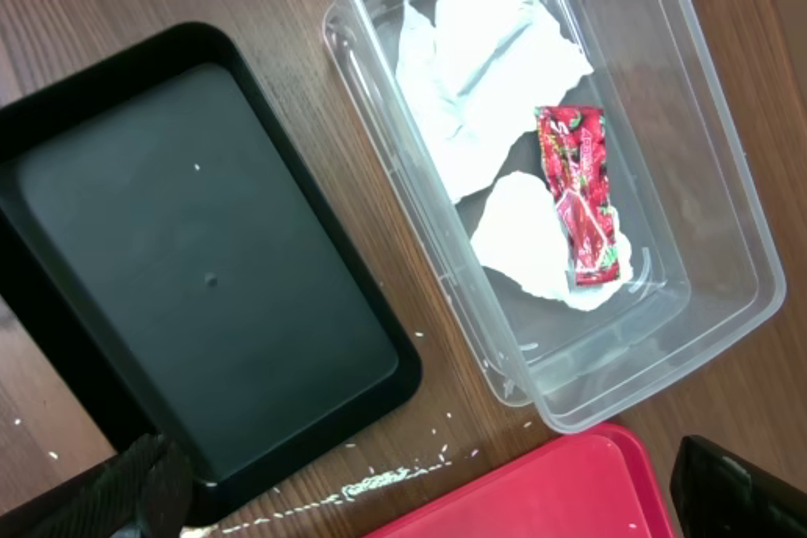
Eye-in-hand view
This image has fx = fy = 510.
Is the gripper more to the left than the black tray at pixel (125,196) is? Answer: No.
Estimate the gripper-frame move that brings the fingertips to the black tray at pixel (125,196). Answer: 0.199 m left, 0.022 m down, 0.248 m forward.
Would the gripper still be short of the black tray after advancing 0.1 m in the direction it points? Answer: Yes.
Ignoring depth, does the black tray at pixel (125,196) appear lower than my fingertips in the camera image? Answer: No.
